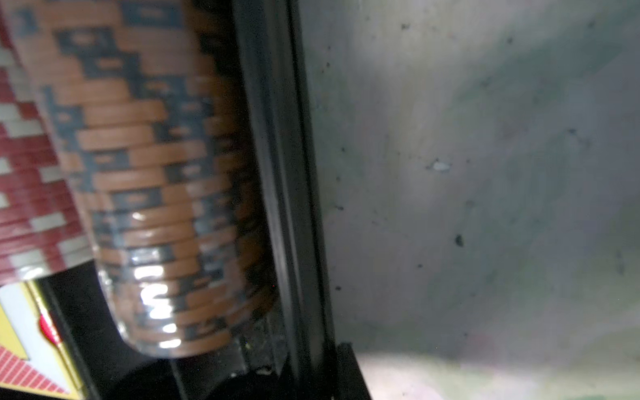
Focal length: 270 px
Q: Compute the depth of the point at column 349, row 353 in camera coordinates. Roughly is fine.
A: roughly 0.08 meters
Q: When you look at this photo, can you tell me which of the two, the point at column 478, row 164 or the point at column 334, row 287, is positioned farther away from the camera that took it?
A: the point at column 334, row 287
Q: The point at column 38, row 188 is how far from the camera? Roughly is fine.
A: roughly 0.07 meters
